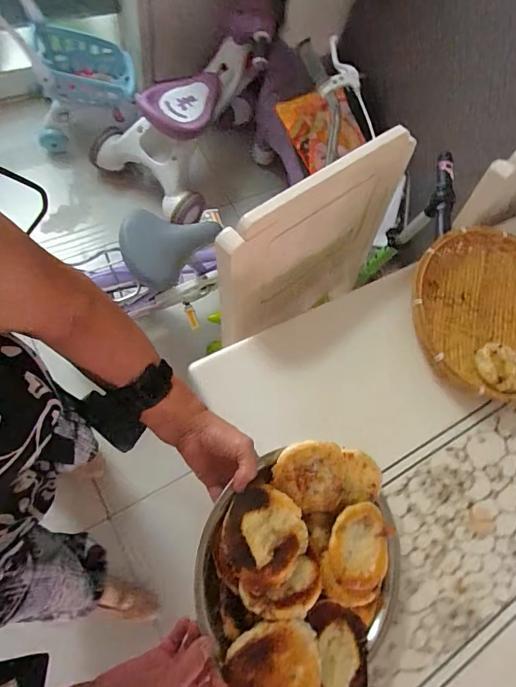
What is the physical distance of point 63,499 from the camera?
1175 millimetres

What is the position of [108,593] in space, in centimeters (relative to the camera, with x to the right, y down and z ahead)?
(-37.5, 63.2, 109.6)

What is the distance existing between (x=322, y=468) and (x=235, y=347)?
0.702 ft

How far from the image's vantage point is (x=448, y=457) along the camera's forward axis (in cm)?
63.6

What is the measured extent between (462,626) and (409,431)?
26.1 cm

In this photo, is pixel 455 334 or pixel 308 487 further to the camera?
pixel 455 334

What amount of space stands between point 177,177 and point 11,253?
112.9 cm

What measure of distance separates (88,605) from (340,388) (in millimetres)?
851

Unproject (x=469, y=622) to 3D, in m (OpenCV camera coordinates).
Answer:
(0.289, 0.380, 0.571)

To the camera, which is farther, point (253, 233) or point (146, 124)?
point (146, 124)

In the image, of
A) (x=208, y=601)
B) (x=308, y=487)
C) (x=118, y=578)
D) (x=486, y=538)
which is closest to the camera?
(x=208, y=601)

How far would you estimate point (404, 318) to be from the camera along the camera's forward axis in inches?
25.33

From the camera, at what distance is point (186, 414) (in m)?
0.486

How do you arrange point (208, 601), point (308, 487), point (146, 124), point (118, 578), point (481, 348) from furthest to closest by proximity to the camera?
point (146, 124)
point (118, 578)
point (481, 348)
point (308, 487)
point (208, 601)

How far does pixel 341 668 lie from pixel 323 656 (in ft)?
0.075

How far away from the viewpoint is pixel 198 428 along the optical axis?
48.8 cm

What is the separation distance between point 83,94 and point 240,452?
1343 millimetres

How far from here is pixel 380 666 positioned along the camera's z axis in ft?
1.764

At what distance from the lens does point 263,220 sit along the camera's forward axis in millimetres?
527

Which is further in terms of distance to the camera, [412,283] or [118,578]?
[118,578]

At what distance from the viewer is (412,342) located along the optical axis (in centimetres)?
64.1

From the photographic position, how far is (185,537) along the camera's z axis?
119.4 centimetres

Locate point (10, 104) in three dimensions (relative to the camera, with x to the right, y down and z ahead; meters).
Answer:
(-0.770, -0.747, 1.328)
